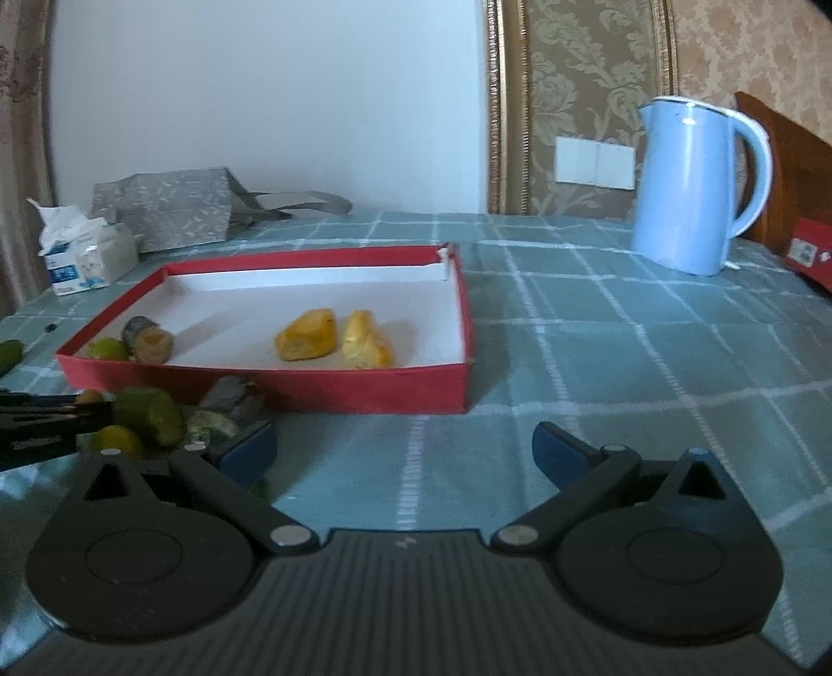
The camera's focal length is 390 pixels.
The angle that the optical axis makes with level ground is 31°.
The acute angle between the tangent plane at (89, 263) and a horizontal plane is 88°.
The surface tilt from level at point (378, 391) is 85°.
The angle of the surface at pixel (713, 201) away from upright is 8°.
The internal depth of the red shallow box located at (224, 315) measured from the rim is 3.1 centimeters.
